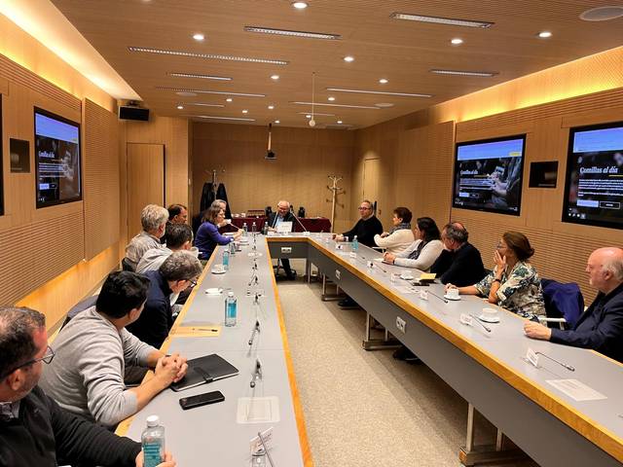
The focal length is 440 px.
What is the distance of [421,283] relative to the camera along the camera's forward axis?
12.5ft

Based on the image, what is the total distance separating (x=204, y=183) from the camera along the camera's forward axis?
36.6 ft

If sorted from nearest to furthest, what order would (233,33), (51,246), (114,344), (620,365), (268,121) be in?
(114,344) → (620,365) → (233,33) → (51,246) → (268,121)

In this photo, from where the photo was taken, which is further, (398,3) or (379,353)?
(379,353)

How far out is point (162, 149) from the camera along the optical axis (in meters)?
9.30

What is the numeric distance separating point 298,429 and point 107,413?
685mm

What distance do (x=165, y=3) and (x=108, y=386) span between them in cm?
272

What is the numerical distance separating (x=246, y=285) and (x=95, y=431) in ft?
7.16

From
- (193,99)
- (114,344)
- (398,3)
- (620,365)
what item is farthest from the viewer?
(193,99)

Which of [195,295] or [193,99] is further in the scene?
[193,99]

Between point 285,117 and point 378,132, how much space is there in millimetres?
2224

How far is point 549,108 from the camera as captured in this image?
495 centimetres

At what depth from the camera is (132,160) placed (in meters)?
9.20

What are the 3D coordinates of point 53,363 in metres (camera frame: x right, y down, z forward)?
(-1.00, 0.50, 1.71)

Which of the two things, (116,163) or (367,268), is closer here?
(367,268)

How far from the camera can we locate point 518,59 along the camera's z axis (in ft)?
14.3

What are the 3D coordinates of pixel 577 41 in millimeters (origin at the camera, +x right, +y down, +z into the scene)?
(2257, -1630, 3723)

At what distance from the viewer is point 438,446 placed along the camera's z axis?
2.73 meters

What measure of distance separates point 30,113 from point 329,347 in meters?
3.56

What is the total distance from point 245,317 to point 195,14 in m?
2.34

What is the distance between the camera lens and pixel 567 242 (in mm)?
4645

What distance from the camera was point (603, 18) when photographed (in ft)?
10.5

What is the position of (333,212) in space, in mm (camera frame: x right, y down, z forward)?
(595, -568, 11922)
